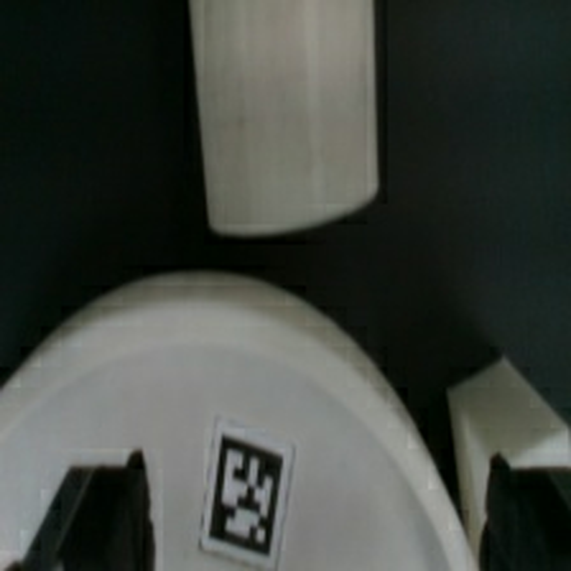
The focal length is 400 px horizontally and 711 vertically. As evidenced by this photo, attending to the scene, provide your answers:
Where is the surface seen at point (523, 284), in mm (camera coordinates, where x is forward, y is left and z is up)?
(130, -75, -1)

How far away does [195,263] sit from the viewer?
0.122m

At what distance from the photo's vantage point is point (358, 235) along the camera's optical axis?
0.124 m

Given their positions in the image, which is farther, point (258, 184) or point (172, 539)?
point (172, 539)

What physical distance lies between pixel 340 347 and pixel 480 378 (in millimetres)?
51

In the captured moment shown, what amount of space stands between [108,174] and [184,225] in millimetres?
23

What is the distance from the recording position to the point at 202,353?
0.394ft

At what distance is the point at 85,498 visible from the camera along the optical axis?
7.2 centimetres

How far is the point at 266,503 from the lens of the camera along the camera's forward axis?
0.128 metres

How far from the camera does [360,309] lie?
128mm

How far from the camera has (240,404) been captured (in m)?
0.123

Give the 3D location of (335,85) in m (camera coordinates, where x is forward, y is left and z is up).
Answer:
(0.083, -0.009, 0.023)

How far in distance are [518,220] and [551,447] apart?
1.61 inches

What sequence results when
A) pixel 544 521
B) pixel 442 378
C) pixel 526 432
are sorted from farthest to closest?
pixel 442 378
pixel 526 432
pixel 544 521

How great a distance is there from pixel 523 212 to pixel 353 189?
72mm

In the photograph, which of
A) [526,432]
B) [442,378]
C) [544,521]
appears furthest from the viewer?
[442,378]

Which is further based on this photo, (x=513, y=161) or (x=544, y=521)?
(x=513, y=161)

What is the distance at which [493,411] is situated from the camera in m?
0.122

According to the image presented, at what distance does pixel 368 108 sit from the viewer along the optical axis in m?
0.090

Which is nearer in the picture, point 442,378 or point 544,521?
point 544,521

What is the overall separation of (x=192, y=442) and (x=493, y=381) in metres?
0.096

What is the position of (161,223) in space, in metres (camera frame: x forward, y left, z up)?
(0.119, 0.038, 0.010)

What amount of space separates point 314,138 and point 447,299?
0.222 feet
